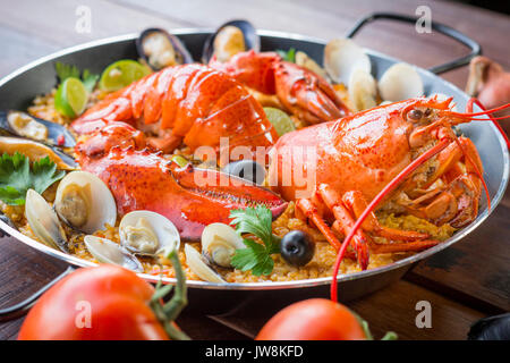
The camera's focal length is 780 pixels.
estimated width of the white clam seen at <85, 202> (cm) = 4.4
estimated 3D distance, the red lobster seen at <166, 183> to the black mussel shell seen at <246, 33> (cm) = 24.8
